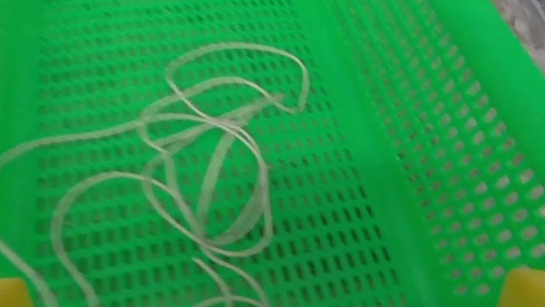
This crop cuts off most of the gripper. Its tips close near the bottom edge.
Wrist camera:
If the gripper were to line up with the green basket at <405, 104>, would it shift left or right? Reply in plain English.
The side of the gripper that the green basket at <405, 104> is on is the right.
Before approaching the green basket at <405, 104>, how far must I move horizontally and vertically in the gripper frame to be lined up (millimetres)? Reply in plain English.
The in-plane displacement from the gripper axis to the green basket at <405, 104> amounts to 77 millimetres to the right and 30 millimetres down.
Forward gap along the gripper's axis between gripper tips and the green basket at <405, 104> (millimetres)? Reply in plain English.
Projected onto the approach axis, the distance from the fingertips to the green basket at <405, 104> comes to 163 millimetres.
